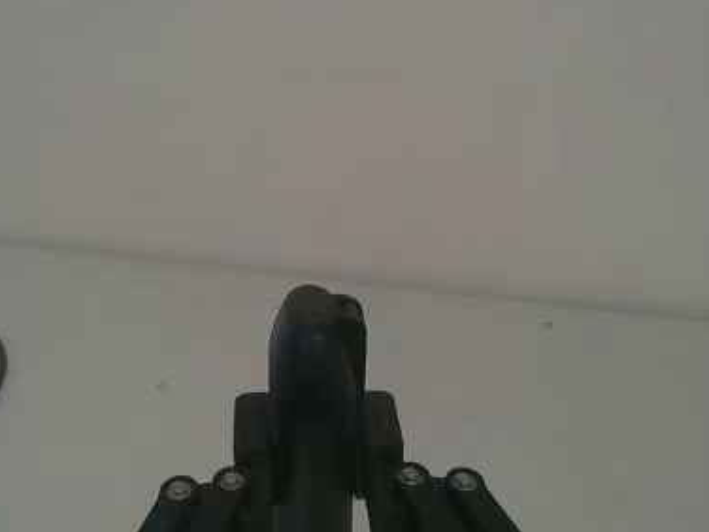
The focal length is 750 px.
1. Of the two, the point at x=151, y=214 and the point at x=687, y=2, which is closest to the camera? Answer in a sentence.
Checking the point at x=151, y=214 against the point at x=687, y=2, the one with less depth is the point at x=687, y=2.
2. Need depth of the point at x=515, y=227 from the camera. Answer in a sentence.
The photo places the point at x=515, y=227 at a depth of 55.5 centimeters.
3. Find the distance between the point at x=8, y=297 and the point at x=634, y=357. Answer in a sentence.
The distance from the point at x=8, y=297 to the point at x=634, y=357 is 44.4 centimeters.
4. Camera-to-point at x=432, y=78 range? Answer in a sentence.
The point at x=432, y=78 sits 51.2 centimeters from the camera.
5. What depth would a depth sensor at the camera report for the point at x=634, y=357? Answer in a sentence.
The point at x=634, y=357 lies at roughly 51.0 centimeters from the camera.
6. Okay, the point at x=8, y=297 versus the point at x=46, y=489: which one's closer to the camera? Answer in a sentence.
Depth-wise, of the point at x=8, y=297 and the point at x=46, y=489, the nearer is the point at x=46, y=489.
